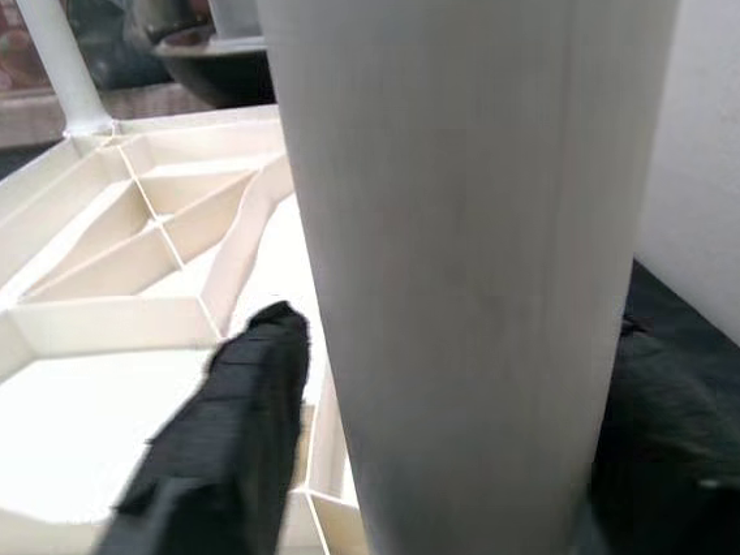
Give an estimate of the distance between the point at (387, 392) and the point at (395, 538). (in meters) 0.029 m
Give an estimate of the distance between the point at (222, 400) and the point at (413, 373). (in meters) 0.027 m
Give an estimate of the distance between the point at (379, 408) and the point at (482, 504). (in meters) 0.018 m
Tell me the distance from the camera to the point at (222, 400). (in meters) 0.070 m
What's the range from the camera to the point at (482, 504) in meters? 0.067 m
